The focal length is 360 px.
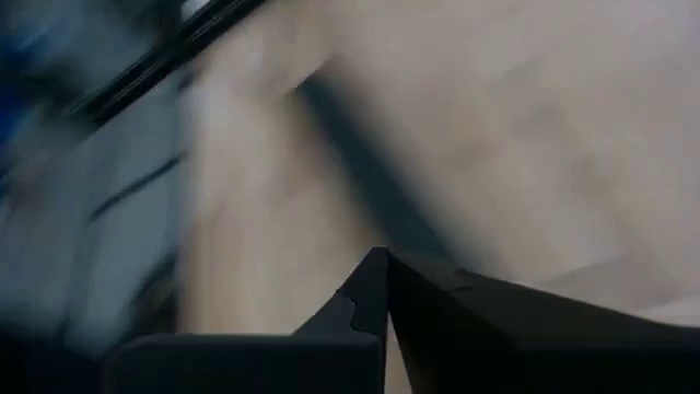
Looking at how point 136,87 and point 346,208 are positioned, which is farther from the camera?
point 136,87

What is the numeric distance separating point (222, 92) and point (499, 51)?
0.353 meters

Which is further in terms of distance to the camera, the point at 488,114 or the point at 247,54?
the point at 247,54

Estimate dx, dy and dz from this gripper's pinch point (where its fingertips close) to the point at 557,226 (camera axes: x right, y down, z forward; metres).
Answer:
(0.125, -0.001, 0.123)

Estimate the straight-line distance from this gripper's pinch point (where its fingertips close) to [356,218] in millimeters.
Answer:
198

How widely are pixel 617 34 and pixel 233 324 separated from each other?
15.50 inches

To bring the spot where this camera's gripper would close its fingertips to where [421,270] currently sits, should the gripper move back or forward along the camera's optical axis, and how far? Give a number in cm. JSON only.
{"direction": "back", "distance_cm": 2.7}

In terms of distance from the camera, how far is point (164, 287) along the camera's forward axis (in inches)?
15.33

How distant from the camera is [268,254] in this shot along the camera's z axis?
1.109ft

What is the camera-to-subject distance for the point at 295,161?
36.8 cm

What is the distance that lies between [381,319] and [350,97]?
1.069 feet

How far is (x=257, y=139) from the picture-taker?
0.411 meters

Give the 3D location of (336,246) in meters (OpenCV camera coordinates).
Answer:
(-0.013, 0.041, 0.306)

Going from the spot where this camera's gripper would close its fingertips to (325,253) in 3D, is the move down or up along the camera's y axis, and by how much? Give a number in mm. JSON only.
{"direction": "down", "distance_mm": 29}

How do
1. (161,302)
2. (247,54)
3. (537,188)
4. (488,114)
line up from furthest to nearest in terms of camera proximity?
(247,54) > (161,302) > (488,114) > (537,188)

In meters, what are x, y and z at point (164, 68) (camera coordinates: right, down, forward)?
(-0.306, -0.213, 0.573)

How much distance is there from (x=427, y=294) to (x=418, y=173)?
22.9cm

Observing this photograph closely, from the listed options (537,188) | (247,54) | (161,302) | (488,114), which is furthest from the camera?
(247,54)

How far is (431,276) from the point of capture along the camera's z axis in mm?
77

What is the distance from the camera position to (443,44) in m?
0.333

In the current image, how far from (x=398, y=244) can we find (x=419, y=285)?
0.203 m

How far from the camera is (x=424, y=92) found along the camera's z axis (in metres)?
0.323

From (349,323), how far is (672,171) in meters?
0.250

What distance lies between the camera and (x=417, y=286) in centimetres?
8.0

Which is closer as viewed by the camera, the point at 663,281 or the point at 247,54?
the point at 663,281

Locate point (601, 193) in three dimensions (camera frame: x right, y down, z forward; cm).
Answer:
(16.1, -0.4, 22.7)

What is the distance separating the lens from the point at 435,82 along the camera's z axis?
0.322 meters
